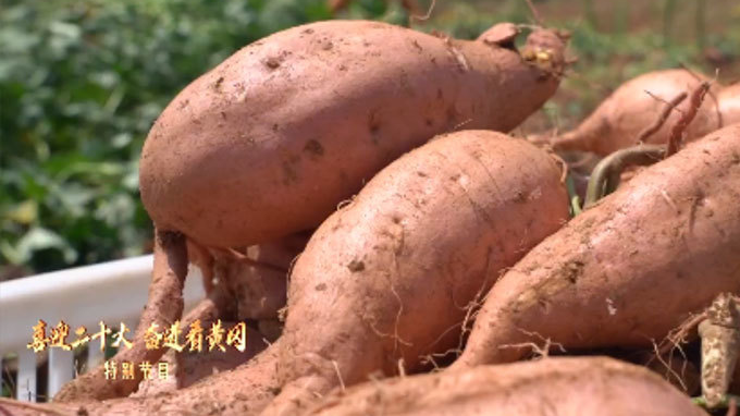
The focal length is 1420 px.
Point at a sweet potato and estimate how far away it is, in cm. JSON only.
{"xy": [322, 122], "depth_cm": 56.6}
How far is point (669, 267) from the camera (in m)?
0.511
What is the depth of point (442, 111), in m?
0.592
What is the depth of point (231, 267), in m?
0.628
